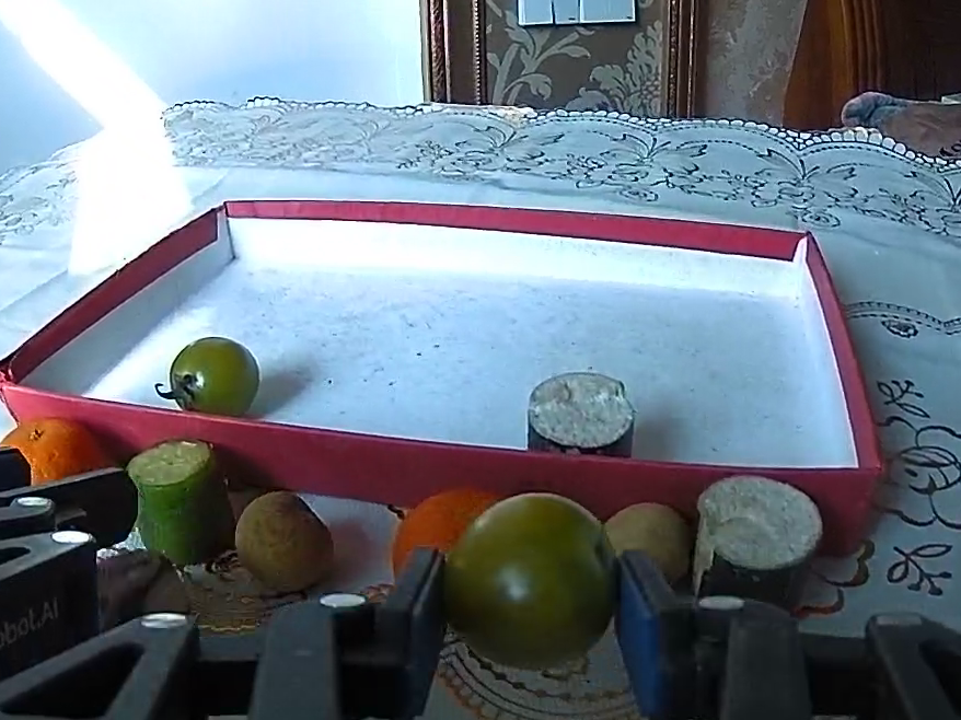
What horizontal direction, left or right, takes the dark cut cylinder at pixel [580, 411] to the green tomato at pixel [215, 378] in this picture?
left
Fingers open to 68 millimeters. Is the dark cut cylinder too wide for them?
no
